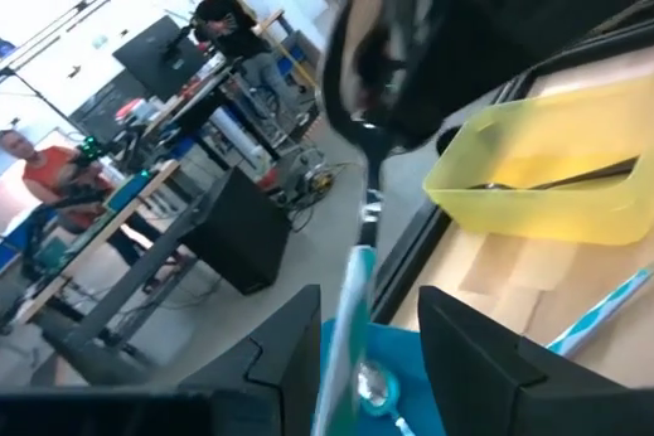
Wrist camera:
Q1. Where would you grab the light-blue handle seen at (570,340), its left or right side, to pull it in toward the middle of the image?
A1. left

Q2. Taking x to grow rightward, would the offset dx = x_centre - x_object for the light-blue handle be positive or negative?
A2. negative

